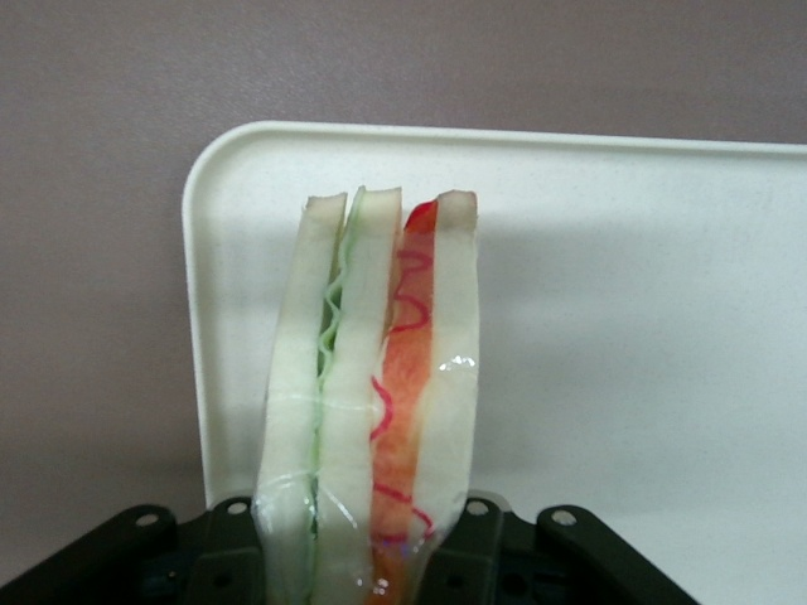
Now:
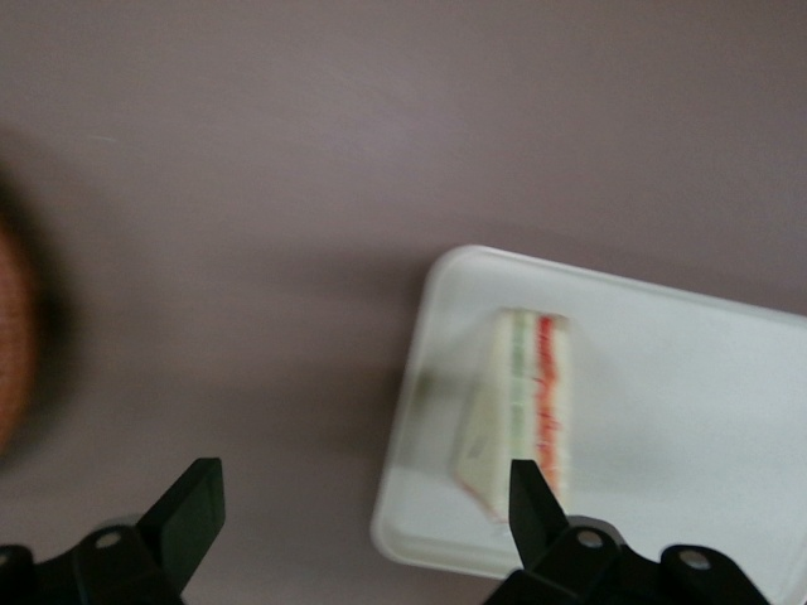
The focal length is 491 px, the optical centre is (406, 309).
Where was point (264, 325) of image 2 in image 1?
out of view
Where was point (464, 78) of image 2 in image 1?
out of view
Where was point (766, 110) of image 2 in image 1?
out of view
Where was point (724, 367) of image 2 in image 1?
[769, 274]
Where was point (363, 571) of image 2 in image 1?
out of view
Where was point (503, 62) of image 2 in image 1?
out of view
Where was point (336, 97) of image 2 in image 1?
out of view
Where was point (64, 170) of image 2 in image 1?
out of view
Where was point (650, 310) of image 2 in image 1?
[618, 196]
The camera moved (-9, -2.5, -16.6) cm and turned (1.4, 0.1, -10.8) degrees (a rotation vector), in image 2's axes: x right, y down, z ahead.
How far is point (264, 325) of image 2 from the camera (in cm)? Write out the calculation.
Match in image 1: out of view, so can't triangulate
Depth by eye ≈ 36.4 cm
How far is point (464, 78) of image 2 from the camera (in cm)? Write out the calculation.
Match in image 1: out of view, so can't triangulate
Depth by eye ≈ 32.7 cm
